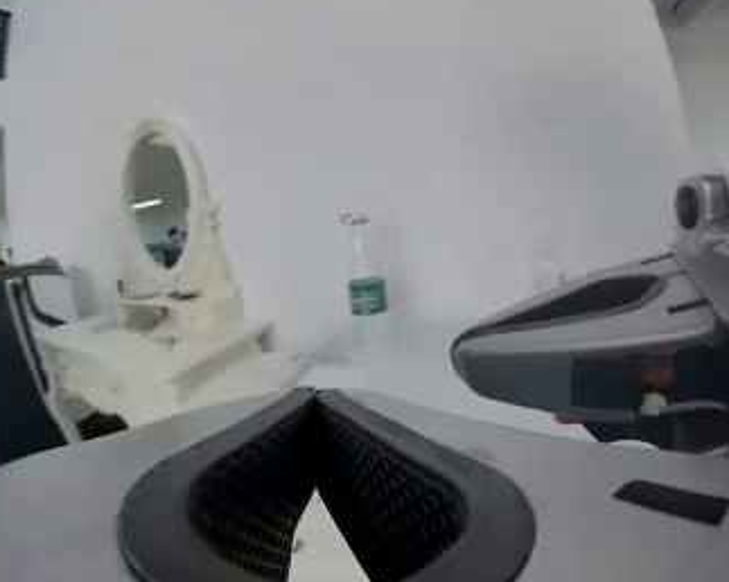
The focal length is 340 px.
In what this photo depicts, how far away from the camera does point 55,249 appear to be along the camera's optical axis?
4.927 ft

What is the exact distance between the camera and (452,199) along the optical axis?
2.810 ft

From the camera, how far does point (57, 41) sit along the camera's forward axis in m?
1.15

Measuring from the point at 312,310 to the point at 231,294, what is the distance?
0.32 metres

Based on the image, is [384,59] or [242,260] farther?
[242,260]

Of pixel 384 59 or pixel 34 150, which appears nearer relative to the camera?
pixel 384 59

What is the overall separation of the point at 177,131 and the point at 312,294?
2.599ft

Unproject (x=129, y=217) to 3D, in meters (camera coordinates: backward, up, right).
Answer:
(-1.228, 0.288, -1.010)

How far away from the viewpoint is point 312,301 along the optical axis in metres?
1.06

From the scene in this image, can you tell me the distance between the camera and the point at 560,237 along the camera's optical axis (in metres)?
0.80

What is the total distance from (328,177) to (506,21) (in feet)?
2.10

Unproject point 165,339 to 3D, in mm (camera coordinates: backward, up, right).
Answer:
(-1003, -180, -635)

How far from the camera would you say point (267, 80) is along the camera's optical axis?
0.90 metres

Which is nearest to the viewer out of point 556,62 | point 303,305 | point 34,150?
point 556,62

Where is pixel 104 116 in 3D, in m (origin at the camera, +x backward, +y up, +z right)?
(-1.150, 0.780, -1.196)

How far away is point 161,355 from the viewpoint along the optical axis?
0.88 meters

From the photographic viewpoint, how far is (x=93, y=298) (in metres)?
1.44

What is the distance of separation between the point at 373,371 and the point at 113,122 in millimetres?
1505

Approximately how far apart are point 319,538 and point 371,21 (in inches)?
45.57

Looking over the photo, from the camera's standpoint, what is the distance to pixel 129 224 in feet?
4.04

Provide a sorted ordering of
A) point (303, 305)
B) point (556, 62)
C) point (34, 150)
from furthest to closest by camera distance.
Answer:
point (34, 150)
point (303, 305)
point (556, 62)

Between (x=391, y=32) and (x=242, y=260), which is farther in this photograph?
(x=242, y=260)

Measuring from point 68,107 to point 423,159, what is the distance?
187.3cm
